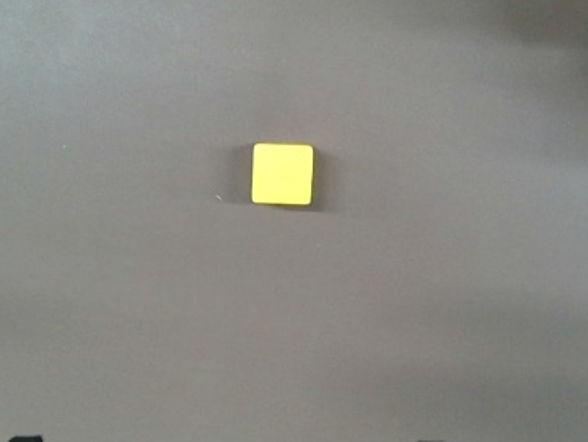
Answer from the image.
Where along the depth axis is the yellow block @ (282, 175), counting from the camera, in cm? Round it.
54
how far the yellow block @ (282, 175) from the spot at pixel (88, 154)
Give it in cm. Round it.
19
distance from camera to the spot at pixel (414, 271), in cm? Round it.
60
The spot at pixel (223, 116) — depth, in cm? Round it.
58
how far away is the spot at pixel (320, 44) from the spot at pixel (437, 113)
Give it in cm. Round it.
12
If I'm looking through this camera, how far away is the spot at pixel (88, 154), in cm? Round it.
58
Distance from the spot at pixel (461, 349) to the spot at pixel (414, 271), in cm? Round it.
9
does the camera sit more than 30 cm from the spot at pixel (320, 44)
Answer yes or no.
yes
